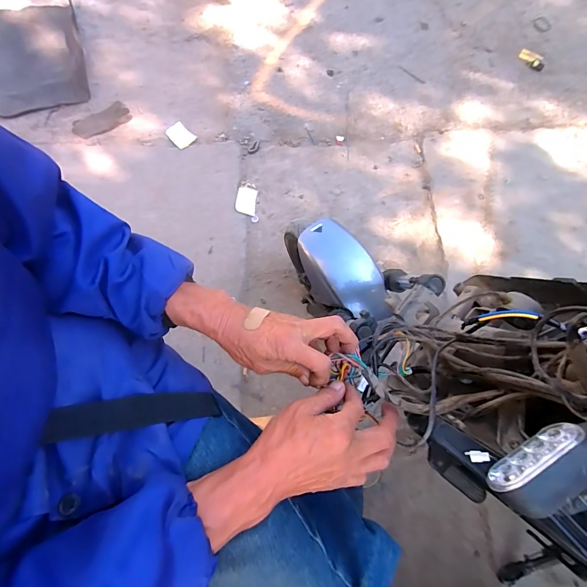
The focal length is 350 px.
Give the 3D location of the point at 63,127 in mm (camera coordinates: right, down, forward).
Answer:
(-739, -534, 1124)

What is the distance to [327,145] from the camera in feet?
3.949

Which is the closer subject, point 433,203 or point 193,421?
point 193,421

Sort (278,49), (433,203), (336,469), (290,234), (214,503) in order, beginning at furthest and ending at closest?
(278,49) → (433,203) → (290,234) → (336,469) → (214,503)

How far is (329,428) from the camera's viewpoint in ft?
1.107

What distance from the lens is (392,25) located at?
1.344 meters

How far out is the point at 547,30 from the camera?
4.465ft

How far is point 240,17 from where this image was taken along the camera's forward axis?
131.1cm

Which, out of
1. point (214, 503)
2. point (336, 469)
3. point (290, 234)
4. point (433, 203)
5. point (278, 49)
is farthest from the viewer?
point (278, 49)

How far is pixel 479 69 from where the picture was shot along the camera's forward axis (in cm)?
129.0

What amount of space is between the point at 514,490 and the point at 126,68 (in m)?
1.556

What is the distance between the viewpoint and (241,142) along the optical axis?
46.54 inches

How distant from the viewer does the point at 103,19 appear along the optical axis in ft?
4.107

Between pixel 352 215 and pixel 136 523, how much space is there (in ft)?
3.309

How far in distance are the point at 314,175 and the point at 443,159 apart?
0.445 meters

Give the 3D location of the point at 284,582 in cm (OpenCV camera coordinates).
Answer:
(-0.9, 26.3, 31.8)

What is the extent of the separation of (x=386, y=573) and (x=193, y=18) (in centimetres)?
169.2

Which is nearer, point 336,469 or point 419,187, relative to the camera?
point 336,469

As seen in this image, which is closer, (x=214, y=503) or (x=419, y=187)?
(x=214, y=503)

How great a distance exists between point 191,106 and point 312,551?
130.6cm

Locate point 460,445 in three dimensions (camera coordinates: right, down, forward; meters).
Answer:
(0.308, 0.280, 0.643)

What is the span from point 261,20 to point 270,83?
29.5cm

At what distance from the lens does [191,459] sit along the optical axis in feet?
1.153
